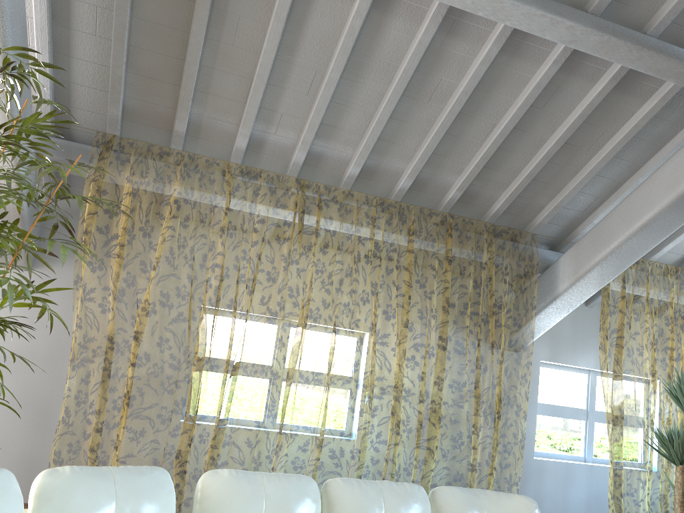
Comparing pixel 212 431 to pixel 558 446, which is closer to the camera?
pixel 558 446

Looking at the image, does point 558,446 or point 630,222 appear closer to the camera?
point 630,222

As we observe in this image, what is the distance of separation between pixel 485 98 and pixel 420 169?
713mm

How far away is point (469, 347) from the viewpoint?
10106 mm

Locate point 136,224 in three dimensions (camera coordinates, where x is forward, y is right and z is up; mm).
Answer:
(10188, -3533, 557)

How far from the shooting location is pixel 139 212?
10.3 m

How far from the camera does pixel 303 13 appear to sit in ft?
11.3

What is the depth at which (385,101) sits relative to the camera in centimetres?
391

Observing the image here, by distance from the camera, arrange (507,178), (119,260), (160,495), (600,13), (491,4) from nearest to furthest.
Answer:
(160,495)
(491,4)
(600,13)
(507,178)
(119,260)

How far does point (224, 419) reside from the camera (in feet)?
44.2

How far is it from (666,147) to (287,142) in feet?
9.10

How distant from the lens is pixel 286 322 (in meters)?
10.0

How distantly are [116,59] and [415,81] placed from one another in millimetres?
1867

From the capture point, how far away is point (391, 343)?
9882 mm

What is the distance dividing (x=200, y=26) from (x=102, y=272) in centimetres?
752

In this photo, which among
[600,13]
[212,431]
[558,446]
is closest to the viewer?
[600,13]

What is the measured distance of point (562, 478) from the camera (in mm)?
5693

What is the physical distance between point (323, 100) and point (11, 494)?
2880 mm

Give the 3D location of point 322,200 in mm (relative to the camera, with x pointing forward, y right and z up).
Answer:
(10167, -338, 969)

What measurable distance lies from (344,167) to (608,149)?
1.93 m

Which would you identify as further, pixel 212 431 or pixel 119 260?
pixel 119 260

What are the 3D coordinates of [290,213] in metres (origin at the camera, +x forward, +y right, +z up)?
(10.02, -0.88, 0.73)

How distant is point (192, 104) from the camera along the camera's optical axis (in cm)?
397
